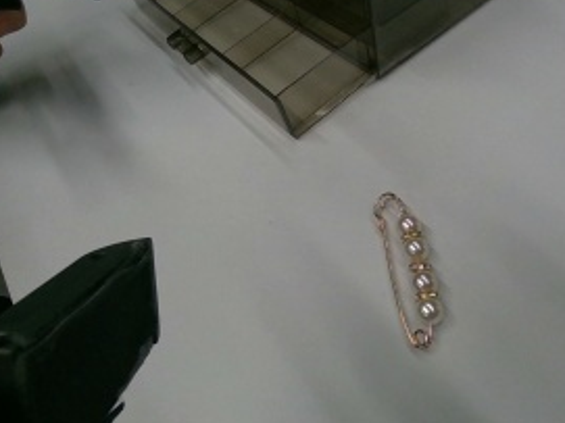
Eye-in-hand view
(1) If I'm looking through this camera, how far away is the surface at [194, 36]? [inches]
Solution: About 11.7 in
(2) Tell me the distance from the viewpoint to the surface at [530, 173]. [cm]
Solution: About 20.3 cm
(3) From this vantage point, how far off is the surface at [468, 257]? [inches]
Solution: About 7.5 in
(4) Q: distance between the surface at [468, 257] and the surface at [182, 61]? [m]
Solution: About 0.249 m
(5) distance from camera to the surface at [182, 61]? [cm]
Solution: About 33.9 cm
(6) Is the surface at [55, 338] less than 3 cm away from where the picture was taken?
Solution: No
